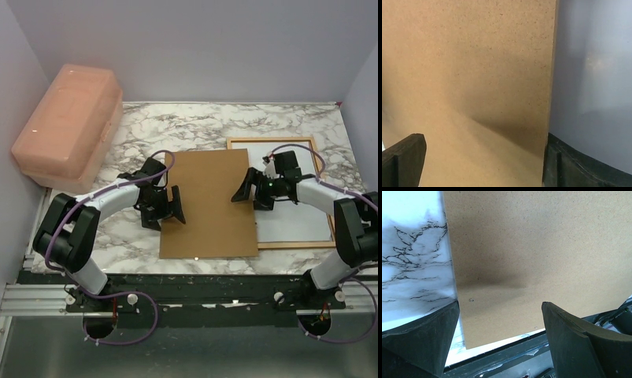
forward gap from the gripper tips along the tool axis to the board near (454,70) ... 1.6 inches
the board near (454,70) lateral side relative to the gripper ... left
